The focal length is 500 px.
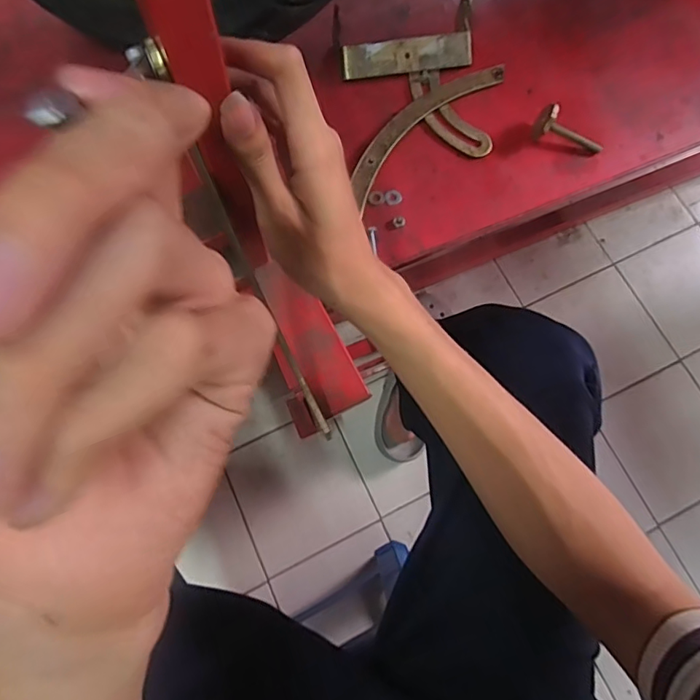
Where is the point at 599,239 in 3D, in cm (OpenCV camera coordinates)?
(48.2, -22.2, 98.4)

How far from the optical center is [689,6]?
1.661 feet

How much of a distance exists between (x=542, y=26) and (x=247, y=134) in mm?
445

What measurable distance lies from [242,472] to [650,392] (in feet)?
2.388

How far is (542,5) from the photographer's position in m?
0.495

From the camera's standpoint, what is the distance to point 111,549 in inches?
4.20

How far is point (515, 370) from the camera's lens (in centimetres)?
35.8

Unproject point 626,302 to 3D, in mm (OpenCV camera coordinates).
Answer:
(514, -96, 969)

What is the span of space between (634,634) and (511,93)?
1.416 feet

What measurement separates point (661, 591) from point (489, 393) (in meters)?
0.136

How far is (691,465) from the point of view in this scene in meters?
0.922

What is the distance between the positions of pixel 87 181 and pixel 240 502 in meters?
0.836

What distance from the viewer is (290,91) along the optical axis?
21.0 centimetres

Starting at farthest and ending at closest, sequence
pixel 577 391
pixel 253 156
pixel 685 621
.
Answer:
pixel 577 391 → pixel 685 621 → pixel 253 156

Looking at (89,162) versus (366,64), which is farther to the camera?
(366,64)

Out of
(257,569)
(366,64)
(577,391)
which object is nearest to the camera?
(577,391)

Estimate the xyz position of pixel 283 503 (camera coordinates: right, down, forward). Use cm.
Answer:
(-11.5, 24.8, 86.2)

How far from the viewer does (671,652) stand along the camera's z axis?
0.924 ft

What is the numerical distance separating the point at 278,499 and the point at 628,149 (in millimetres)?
702

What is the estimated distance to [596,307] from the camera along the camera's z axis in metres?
0.961

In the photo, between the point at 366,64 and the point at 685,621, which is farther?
the point at 366,64

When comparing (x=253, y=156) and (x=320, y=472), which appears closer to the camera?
(x=253, y=156)

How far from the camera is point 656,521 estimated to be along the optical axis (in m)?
0.897
